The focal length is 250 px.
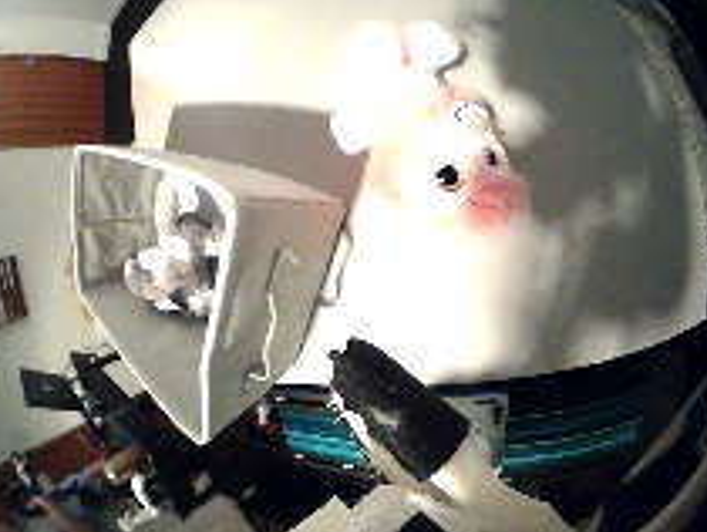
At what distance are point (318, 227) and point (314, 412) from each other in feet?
1.070

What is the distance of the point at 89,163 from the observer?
209 mm

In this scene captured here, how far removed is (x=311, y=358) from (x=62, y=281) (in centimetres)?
263.8

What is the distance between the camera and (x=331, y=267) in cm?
28.0

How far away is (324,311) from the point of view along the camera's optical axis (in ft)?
0.957

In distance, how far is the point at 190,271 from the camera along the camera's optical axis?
28.3 centimetres

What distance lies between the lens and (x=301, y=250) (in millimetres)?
201

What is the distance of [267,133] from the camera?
0.276m

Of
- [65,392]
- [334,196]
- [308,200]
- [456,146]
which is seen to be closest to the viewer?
[456,146]

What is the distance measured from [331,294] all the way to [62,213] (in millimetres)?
2815

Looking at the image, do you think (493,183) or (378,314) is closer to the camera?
(493,183)

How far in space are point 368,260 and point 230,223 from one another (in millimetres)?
170

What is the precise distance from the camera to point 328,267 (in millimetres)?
281

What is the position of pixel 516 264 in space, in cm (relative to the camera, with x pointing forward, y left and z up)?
(22.0, -15.0, 0.3)

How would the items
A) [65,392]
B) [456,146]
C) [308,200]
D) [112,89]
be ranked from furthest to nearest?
[112,89] → [65,392] → [308,200] → [456,146]

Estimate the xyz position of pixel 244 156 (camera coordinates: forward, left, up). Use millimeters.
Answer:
(292, 133, 144)

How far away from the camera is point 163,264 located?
10.59 inches

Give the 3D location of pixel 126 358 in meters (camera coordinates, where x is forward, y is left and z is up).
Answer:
(0.204, 0.256, -0.107)

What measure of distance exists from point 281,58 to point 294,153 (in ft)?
0.424

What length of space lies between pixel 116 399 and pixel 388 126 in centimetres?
119.7

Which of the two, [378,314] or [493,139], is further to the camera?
[378,314]

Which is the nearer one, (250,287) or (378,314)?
(250,287)

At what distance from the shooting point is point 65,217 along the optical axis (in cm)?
134.7
